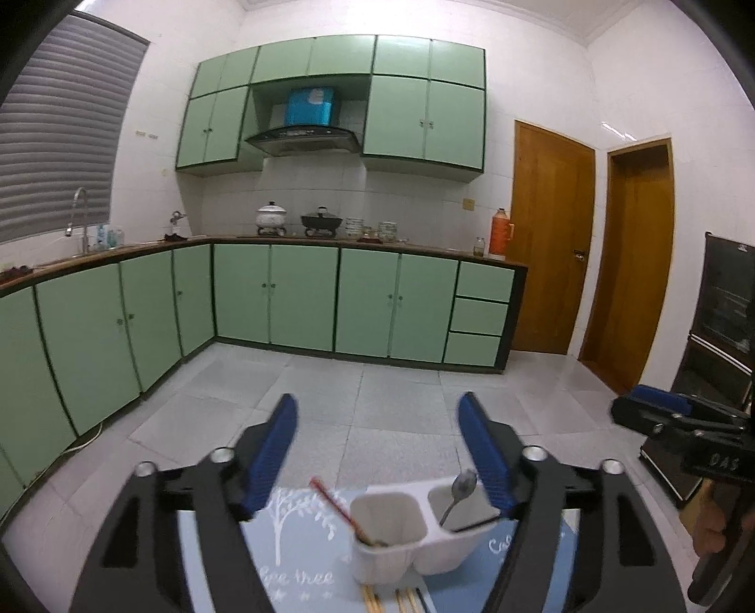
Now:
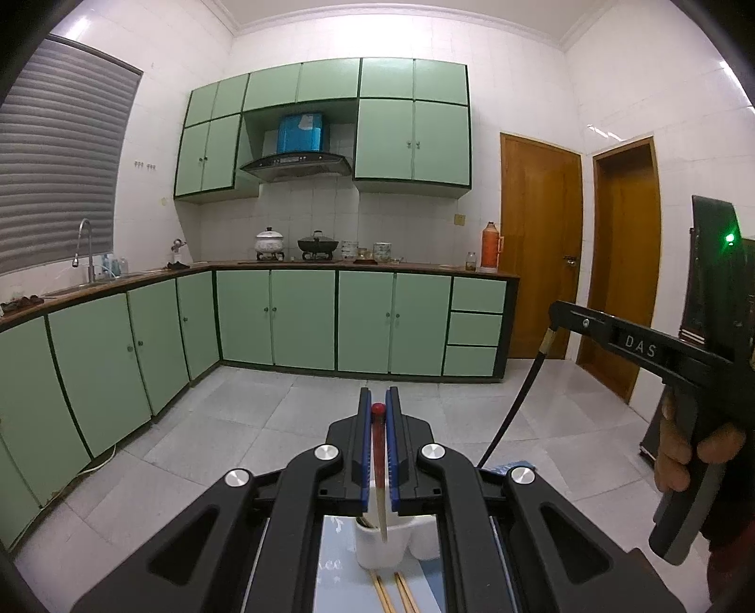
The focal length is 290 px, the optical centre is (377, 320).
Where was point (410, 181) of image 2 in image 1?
[421, 161]
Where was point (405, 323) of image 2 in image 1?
[407, 306]
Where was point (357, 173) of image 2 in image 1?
[366, 150]
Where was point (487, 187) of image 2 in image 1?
[498, 174]
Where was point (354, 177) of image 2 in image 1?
[363, 153]
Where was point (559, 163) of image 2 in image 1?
[573, 156]
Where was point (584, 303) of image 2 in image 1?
[590, 298]
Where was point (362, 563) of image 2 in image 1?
[358, 577]
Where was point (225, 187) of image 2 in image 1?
[228, 159]
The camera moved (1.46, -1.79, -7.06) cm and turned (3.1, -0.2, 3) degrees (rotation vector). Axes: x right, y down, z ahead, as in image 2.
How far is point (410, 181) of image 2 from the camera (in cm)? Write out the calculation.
In image 1: (421, 161)
Lens distortion: too large to triangulate
Estimated depth ≈ 173.6 cm
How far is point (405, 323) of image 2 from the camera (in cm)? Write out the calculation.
In image 1: (407, 306)
Lens distortion: small
With the camera's turn undone = (407, 306) rotated by (-3.1, 0.2, -3) degrees = (408, 320)
Shift in x = 408 - 405 = 3 px, too small to triangulate
Estimated depth ≈ 187.0 cm
